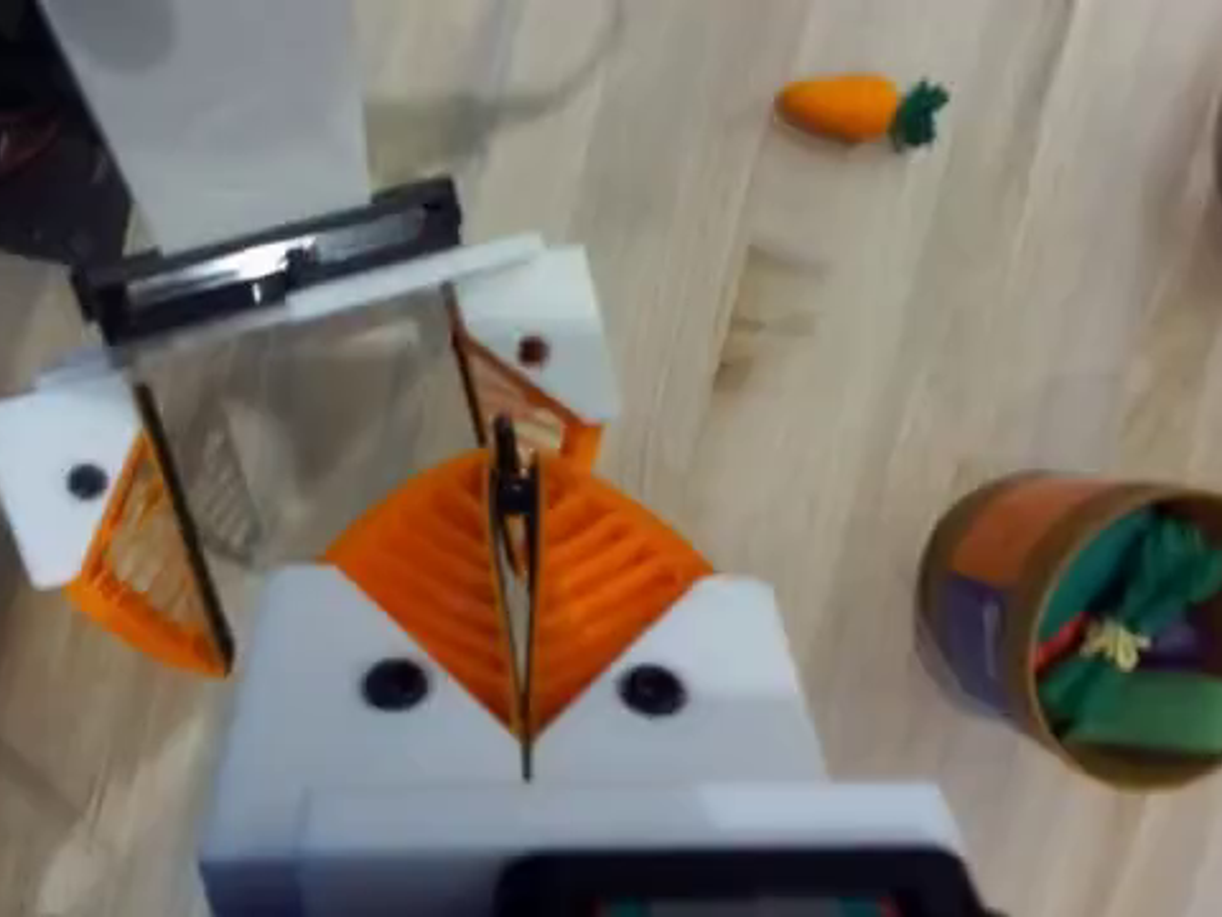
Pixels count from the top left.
### How far apart are the toy carrot at 849,105 and the bucket at 1011,533 in real space, point to point, in centimetres? Round it.
22cm.

### What size is the toy carrot along its longest edge, in centimetres? Round it.
7cm.

